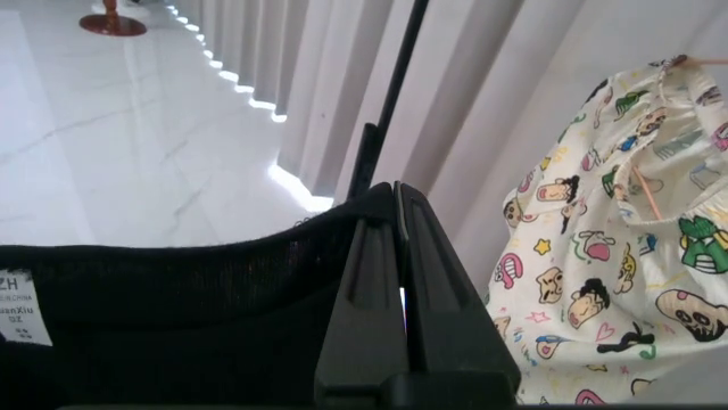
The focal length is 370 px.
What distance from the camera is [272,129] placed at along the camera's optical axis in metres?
1.855

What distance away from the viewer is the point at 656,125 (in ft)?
1.234

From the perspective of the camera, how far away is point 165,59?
7.197 ft

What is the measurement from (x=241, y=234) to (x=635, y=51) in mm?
1217

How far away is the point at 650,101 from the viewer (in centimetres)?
39.6

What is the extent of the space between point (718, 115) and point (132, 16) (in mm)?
3166

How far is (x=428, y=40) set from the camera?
41.73 inches

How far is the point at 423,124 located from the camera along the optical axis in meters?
1.145

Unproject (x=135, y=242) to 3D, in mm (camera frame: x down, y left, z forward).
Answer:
(138, 734, 1216)

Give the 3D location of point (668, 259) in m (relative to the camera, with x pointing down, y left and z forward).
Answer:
(0.049, -0.260, 0.302)

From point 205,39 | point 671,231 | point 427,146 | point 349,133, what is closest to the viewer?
point 671,231

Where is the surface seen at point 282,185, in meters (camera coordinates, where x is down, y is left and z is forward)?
(-0.066, 0.318, 1.568)

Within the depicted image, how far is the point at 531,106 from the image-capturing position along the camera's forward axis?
889 millimetres

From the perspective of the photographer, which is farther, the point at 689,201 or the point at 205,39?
the point at 205,39

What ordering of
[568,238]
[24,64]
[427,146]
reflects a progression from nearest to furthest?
[568,238] < [427,146] < [24,64]

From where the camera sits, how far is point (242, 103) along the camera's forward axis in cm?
199.1

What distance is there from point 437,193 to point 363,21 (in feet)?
2.017

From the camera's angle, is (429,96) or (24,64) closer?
(429,96)

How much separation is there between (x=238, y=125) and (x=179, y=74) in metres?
0.597

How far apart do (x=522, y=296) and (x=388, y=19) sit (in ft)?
3.205

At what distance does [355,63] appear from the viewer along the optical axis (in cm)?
129.3

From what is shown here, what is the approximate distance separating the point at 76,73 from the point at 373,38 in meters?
1.659

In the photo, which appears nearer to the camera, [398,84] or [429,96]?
[398,84]
